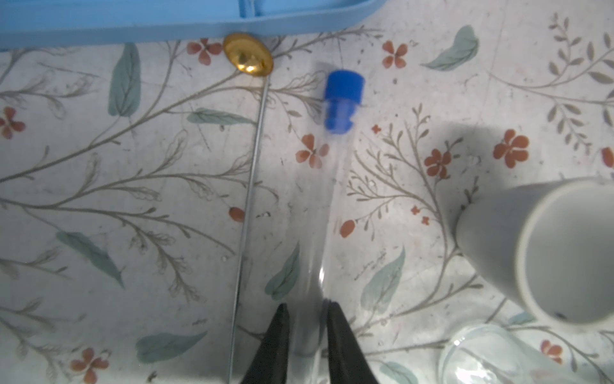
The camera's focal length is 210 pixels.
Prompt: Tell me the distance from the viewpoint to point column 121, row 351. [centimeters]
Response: 9.7 cm

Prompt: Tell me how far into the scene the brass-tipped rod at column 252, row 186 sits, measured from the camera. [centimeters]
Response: 9.5 cm

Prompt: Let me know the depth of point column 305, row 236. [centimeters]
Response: 9.8 cm

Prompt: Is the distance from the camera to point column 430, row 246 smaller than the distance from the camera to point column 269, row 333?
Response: No

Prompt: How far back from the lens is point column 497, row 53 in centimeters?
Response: 10.0 cm

